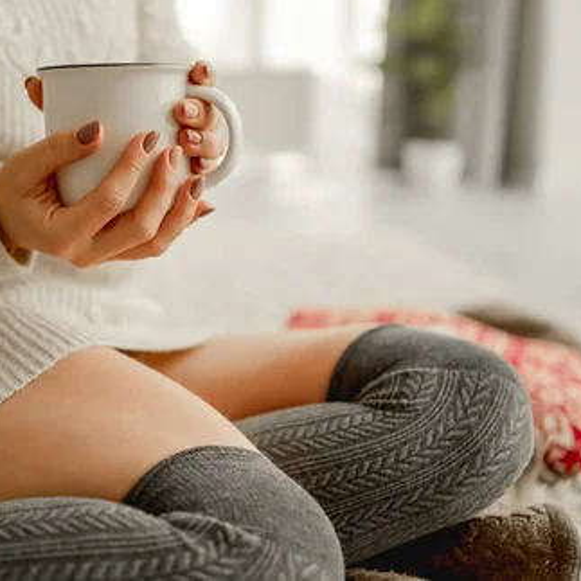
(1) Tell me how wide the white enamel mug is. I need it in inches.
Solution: It's about 3.4 inches across.
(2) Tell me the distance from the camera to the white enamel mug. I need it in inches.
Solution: The depth is 35.5 inches.
